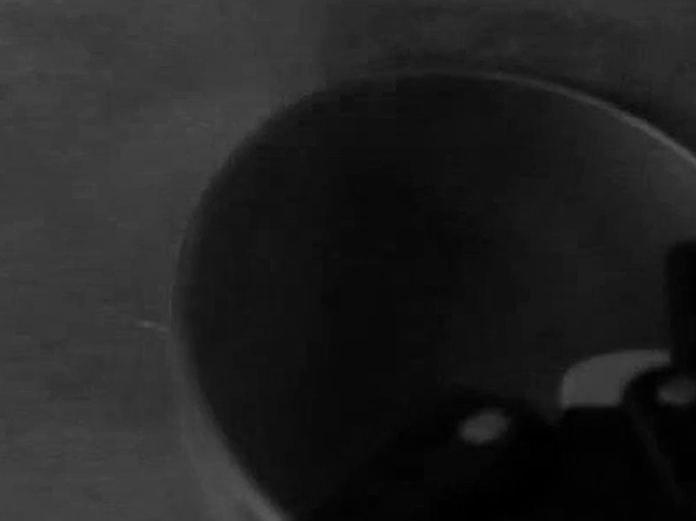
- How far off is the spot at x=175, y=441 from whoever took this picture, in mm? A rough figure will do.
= 251
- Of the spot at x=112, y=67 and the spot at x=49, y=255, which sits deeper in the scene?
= spot at x=49, y=255
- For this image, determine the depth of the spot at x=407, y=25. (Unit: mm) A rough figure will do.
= 177
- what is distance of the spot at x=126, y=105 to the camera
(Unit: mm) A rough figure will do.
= 192
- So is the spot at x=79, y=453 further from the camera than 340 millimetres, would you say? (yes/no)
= no
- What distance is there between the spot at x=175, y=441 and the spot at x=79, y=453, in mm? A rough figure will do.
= 18
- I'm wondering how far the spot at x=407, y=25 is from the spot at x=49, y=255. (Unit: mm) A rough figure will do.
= 73
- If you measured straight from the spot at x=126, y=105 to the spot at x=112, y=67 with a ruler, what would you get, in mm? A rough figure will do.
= 7
